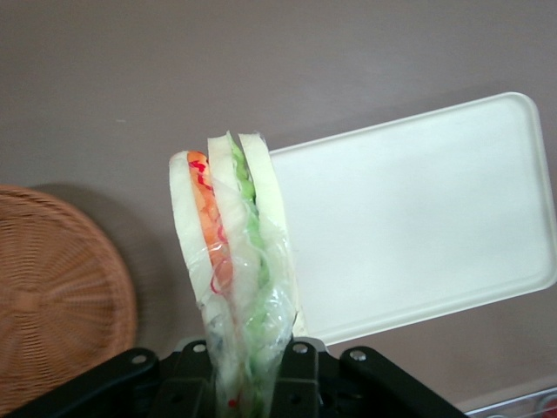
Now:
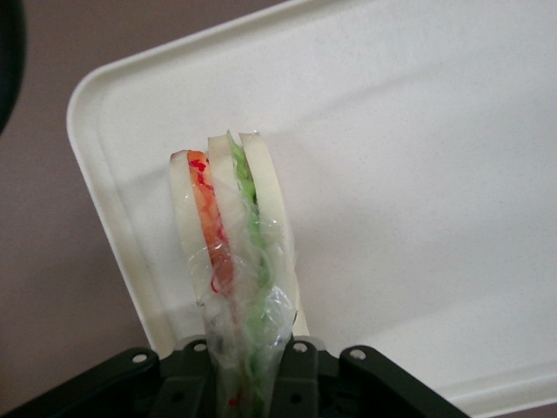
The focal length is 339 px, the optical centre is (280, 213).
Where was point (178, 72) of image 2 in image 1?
[301, 154]
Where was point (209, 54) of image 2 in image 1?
[315, 147]
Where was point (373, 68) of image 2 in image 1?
[386, 157]
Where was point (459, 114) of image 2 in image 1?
[422, 179]
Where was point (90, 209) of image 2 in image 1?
hidden
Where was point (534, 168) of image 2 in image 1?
[453, 204]
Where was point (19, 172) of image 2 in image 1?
hidden
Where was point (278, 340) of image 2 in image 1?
moved
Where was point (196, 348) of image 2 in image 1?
on the gripper
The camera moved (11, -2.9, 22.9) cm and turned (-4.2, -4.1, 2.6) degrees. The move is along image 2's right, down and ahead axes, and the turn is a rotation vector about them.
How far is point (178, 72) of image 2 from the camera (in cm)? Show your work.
In image 1: (301, 154)
Lens distortion: small
Corrected for the turn = (301, 154) rotated by (4.2, 4.1, -2.6) degrees = (323, 126)
Disparity in x = 323 - 178 = 145 px
Pixels from centre = 323 - 280 = 43 px
Depth = (focal length × move right - pixels from centre × move ahead) / disparity = (339 × 11 - 43 × 22.9) / 145 = (3729 - 984.7) / 145 = 2744.3 / 145 = 18.9 cm
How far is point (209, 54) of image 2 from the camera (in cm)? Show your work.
In image 1: (315, 147)
Lens distortion: small
Corrected for the turn = (315, 147) rotated by (4.2, 4.1, -2.6) degrees = (337, 118)
Disparity in x = 337 - 209 = 128 px
Pixels from centre = 337 - 280 = 57 px
Depth = (focal length × move right - pixels from centre × move ahead) / disparity = (339 × 11 - 57 × 22.9) / 128 = (3729 - 1305.3) / 128 = 2423.7 / 128 = 18.9 cm
